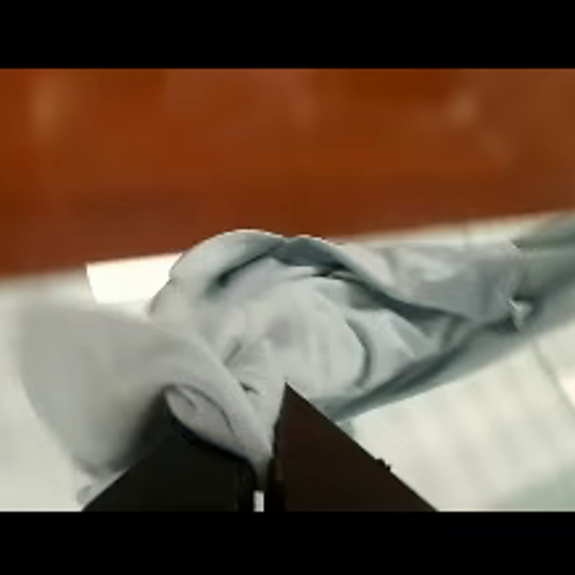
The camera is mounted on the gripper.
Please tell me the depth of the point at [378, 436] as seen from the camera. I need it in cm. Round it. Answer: 74 centimeters.
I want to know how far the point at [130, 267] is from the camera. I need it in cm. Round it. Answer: 71 centimeters.
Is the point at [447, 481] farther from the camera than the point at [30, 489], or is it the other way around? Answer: The point at [447, 481].
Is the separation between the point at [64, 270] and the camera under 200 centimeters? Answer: Yes.
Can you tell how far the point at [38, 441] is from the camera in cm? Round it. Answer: 58 centimeters.
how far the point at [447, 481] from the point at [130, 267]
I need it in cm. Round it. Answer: 45 centimeters.
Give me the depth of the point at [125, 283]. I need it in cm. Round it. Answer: 69 centimeters.
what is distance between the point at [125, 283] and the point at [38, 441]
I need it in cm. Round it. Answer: 19 centimeters.
